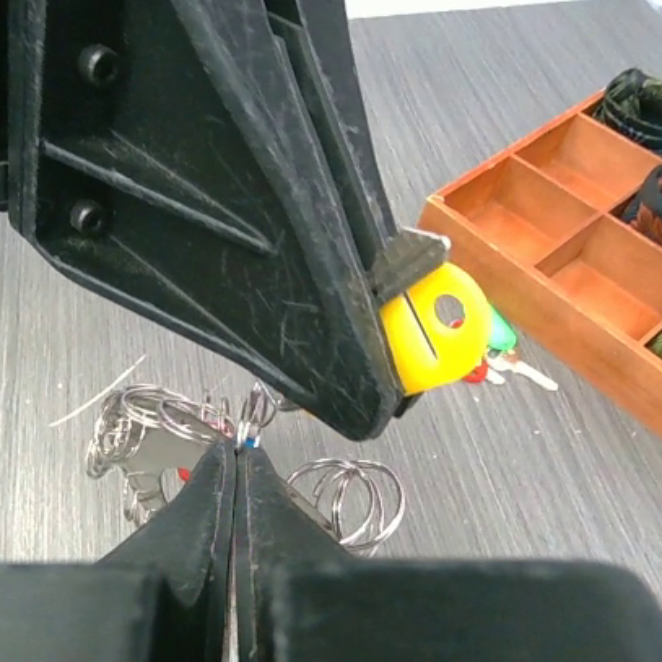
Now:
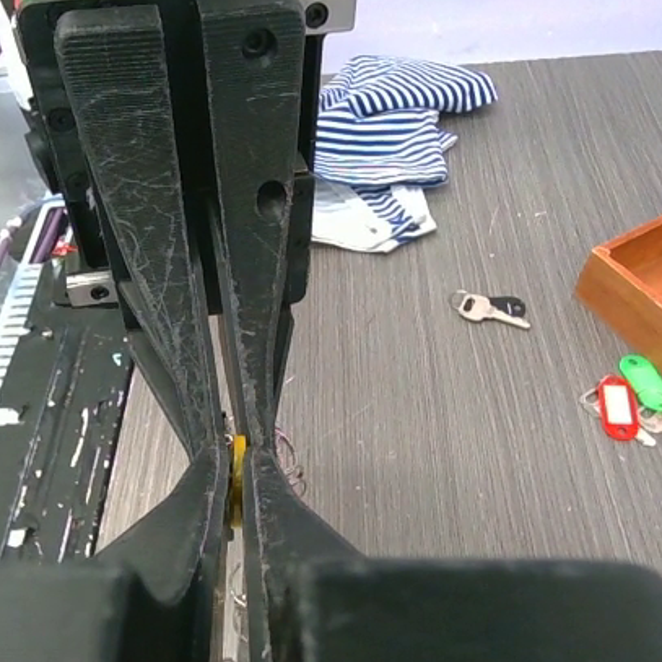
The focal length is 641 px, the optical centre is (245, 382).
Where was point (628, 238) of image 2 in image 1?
[458, 185]
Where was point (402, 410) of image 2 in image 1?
hidden
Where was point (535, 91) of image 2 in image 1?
[355, 49]
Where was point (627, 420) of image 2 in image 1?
[476, 362]
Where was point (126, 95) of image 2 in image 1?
moved
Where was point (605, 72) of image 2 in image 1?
[417, 30]
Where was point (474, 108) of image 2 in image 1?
hidden
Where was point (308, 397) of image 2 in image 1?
[162, 377]
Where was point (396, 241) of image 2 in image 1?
hidden
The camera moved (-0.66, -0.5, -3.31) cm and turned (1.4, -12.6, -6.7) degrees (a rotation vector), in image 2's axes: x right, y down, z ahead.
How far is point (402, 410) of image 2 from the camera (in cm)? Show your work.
Match in image 1: hidden, so can't triangulate
Depth by eye ≈ 45.6 cm
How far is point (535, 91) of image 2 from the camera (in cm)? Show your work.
Match in image 1: (355, 49)
Lens distortion: small
Without the rotation = (355, 49) rotated by (-1.4, 12.6, 6.7) degrees = (547, 70)
Shift in y = 70 - 91 = -21 px
Pixels from centre = 70 - 382 = -312 px
Depth = (focal length * move down - pixels from centre * move ahead) / shift = (641 * (-0.5) - (-312) * (-3.31)) / (-21) = (-320.5 - 1032.72) / (-21) = -1353.22 / (-21) = 64.4 cm
